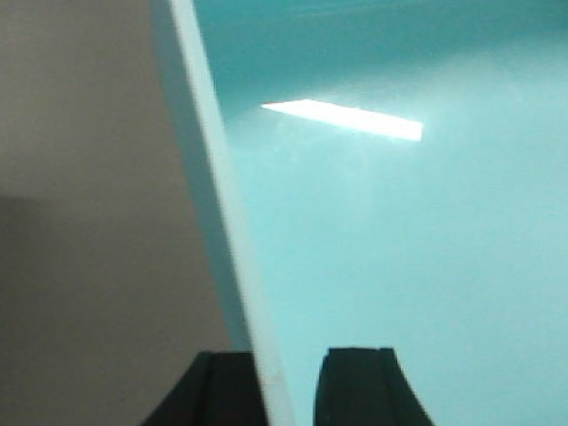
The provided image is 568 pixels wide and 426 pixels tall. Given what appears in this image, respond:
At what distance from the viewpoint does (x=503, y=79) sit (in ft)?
1.003

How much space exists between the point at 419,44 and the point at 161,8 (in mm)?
160

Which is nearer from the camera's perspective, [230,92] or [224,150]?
[224,150]

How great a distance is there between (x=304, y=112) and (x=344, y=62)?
3.1 centimetres

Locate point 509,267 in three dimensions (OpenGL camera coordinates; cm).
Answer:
(7.9, -1.9, -22.2)

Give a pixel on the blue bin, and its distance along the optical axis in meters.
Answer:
[463, 254], 0.220 meters

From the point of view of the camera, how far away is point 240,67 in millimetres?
228

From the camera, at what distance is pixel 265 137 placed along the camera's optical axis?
0.740 ft

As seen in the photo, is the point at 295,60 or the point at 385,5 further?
the point at 385,5

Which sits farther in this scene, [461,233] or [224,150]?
[461,233]

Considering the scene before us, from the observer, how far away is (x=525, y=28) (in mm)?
358

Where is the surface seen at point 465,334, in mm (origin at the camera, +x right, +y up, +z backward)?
(61, -41, -211)

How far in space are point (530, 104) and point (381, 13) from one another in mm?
83

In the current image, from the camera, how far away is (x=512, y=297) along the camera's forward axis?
218mm

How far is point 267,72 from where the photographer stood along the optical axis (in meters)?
0.229

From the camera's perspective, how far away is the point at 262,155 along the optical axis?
0.223m

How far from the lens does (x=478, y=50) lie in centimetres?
30.4

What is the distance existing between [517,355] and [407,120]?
0.098 meters
